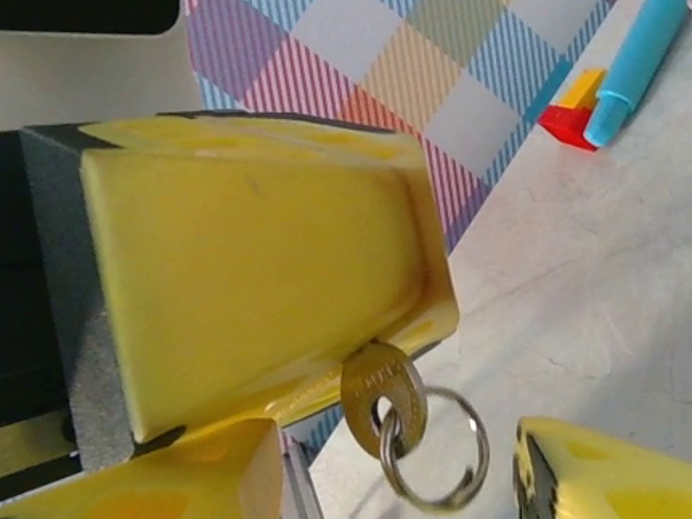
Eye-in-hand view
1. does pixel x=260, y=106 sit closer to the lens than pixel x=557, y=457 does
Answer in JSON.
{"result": false}
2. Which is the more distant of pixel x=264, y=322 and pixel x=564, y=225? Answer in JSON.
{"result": "pixel x=564, y=225"}
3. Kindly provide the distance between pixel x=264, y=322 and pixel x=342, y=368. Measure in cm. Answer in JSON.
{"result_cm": 1.4}
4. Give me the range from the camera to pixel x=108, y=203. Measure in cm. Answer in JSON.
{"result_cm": 7.1}
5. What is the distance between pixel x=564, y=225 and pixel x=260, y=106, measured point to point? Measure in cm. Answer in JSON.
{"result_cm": 32.6}
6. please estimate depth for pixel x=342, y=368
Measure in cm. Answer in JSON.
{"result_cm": 7.8}
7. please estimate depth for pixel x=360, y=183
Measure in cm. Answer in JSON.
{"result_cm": 6.6}
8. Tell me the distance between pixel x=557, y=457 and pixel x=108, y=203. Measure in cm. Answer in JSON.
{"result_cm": 6.0}
